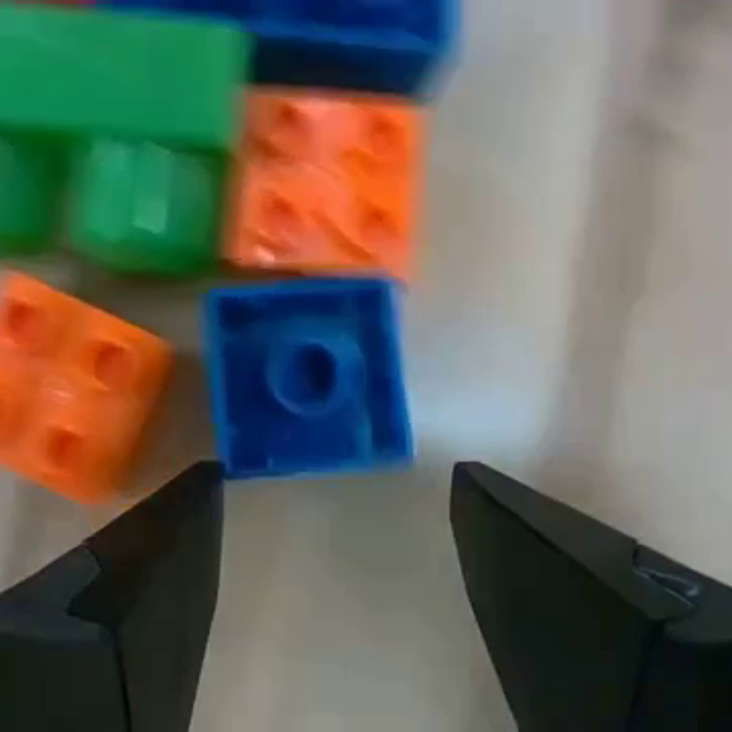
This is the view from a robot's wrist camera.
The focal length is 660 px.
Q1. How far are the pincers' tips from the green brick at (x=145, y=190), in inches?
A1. About 2 in

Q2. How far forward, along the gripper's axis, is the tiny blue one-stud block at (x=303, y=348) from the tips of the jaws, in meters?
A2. About 0.01 m

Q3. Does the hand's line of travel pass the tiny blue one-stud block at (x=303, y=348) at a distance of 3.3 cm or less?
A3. Yes

